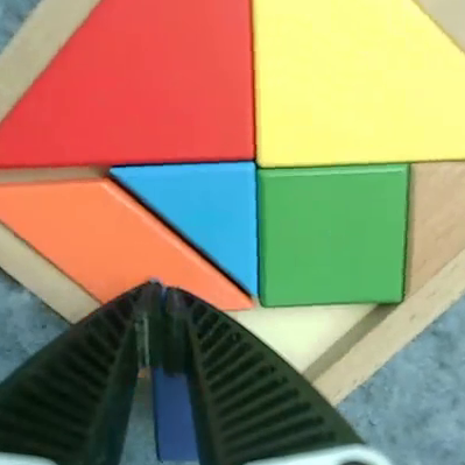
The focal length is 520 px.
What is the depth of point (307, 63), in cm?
11.6
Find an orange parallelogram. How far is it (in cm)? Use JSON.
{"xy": [101, 229], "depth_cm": 12.8}
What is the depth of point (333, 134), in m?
0.12
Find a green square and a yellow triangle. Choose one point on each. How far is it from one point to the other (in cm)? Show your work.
Green square: at (333, 233), depth ~ 12.5 cm
Yellow triangle: at (357, 61), depth ~ 11.6 cm
Gap across the image ~ 3.9 cm
Depth gap = 12.5 - 11.6 = 0.9 cm
Total distance = sqrt(gap across the image**2 + depth gap**2) = sqrt(3.9**2 + 0.9**2) = 4.0 cm
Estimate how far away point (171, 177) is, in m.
0.12
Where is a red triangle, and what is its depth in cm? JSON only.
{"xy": [148, 61], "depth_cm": 11.7}
